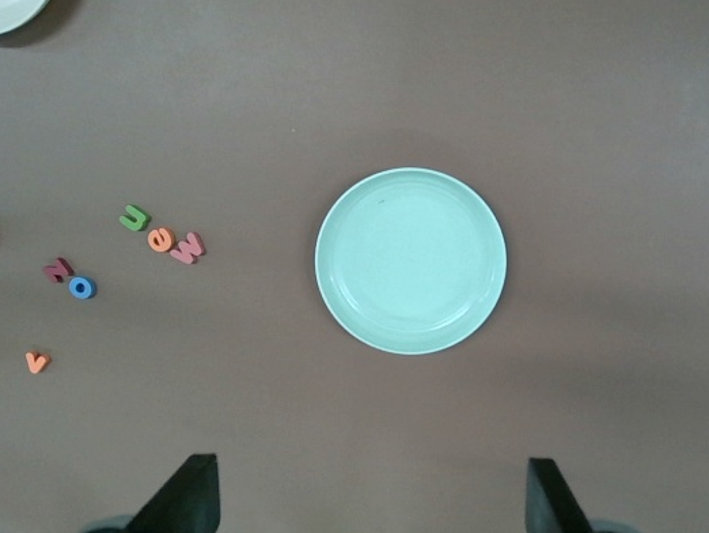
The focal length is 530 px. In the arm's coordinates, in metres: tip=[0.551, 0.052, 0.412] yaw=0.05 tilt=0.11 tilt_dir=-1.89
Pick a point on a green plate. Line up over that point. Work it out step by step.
Green plate: pixel (409, 261)
Going straight down, the gripper lands at: (412, 251)
Error right in the image ≈ -0.004 m
Error up in the image ≈ -0.011 m
Image right, in the arm's axes = (cos(yaw), sin(yaw)) = (cos(0.05), sin(0.05)) = (0.999, 0.050)
Image up, in the arm's axes = (-sin(yaw), cos(yaw)) = (-0.050, 0.999)
Move = error right × image right + error up × image up = -0.004 × (0.999, 0.050) + (-0.011) × (-0.050, 0.999) = (-0.003, -0.011) m
Target = tip + move = (0.551, 0.052) + (-0.003, -0.011) = (0.548, 0.041) m
Length of the move = √((-0.003)² + (-0.011)²) = 0.011 m
Lined up to begin with (within 0.02 m)? 0.011 < 0.02, so yes
